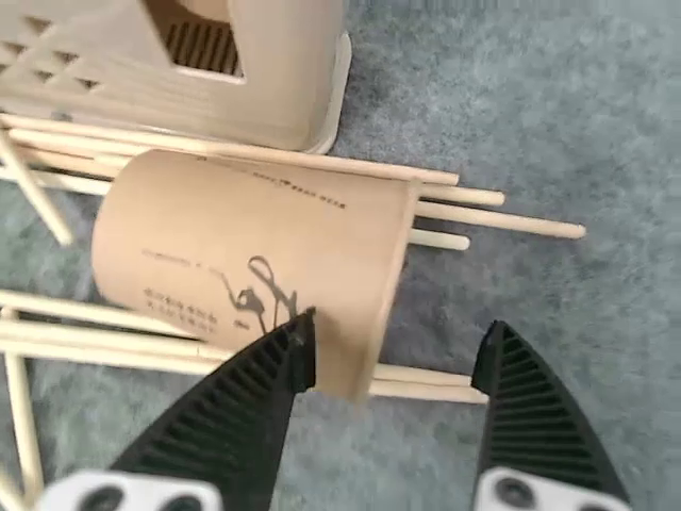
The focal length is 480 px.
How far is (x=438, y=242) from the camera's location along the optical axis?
19.6cm

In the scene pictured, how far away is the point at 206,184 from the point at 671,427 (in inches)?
7.80

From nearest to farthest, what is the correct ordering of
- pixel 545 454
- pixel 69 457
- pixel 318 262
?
pixel 545 454
pixel 318 262
pixel 69 457

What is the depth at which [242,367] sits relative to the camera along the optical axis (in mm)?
108

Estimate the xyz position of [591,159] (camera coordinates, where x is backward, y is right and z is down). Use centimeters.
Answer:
(-21.0, 11.1, -4.0)

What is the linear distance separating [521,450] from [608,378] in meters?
0.13

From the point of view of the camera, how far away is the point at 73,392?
182 mm

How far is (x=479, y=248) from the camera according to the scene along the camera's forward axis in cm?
20.0

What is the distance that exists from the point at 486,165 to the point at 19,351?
0.20 m

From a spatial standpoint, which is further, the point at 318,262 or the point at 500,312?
the point at 500,312

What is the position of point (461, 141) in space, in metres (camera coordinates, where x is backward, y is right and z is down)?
(-0.209, 0.054, -0.048)

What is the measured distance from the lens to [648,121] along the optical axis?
8.48 inches

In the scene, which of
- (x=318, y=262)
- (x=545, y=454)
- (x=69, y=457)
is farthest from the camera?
(x=69, y=457)

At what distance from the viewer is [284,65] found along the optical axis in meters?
0.13

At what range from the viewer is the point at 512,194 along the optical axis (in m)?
0.20

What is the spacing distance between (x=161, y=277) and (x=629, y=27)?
235 mm

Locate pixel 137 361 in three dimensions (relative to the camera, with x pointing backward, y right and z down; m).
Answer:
(-0.182, -0.074, 0.041)

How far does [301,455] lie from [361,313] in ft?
0.25

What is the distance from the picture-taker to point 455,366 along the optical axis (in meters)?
0.19

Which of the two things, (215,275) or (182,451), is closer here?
(182,451)

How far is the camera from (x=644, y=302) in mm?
198

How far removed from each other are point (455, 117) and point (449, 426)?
128 mm

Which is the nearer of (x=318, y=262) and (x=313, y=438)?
(x=318, y=262)
